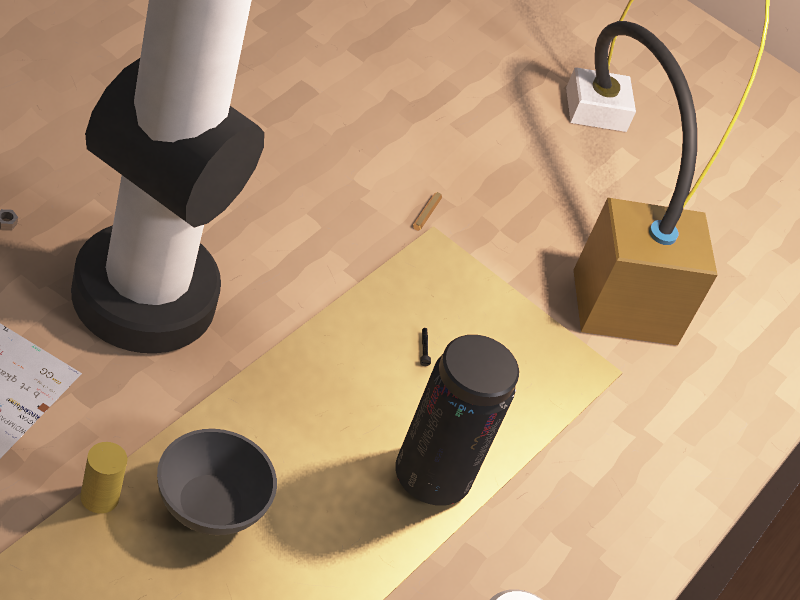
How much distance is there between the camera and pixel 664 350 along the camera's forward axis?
155.1 centimetres

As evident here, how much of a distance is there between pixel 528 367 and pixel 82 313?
1.242 ft

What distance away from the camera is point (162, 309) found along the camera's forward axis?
139.8 cm

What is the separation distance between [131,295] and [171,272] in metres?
0.043

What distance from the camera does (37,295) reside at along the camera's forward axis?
142.2 centimetres

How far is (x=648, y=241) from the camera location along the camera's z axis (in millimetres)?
1490

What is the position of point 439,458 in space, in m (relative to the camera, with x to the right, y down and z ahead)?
(0.030, 0.120, 1.327)

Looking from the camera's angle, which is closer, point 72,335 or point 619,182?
point 72,335

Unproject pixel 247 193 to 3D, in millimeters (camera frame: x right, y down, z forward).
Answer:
(-135, -94, 1553)

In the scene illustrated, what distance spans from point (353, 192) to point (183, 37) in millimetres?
420

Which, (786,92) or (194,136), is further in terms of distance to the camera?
(786,92)

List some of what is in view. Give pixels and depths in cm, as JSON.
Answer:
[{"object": "bowl", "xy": [216, 481], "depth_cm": 133.8}, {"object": "jar", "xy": [457, 419], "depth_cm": 129.0}]

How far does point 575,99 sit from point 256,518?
0.620 meters

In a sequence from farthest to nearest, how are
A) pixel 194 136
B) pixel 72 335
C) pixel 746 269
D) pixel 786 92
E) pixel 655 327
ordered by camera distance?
pixel 786 92, pixel 746 269, pixel 655 327, pixel 72 335, pixel 194 136

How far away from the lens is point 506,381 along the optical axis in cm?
128.3

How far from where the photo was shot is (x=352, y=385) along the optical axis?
143.7cm

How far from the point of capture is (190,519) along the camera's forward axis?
1.274m

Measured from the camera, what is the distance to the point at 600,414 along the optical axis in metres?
1.484
